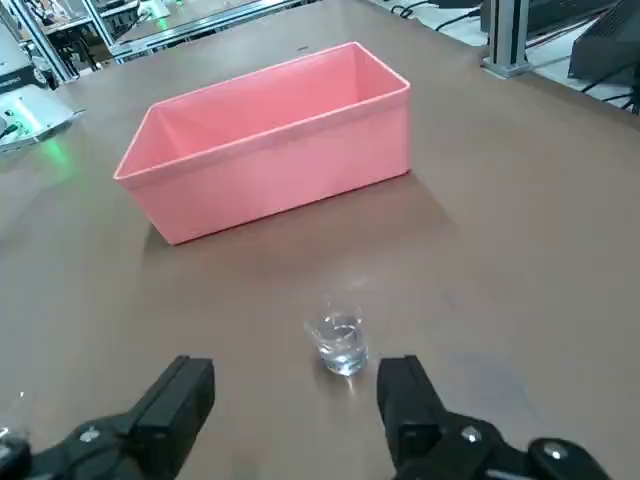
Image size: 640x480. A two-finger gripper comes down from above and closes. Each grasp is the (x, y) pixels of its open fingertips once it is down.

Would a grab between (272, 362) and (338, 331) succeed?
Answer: No

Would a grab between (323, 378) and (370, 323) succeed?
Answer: Yes

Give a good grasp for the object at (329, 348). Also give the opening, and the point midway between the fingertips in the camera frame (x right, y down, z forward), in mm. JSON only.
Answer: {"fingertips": [[305, 355], [370, 321]], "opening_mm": 56, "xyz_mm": [12, 72, 294]}

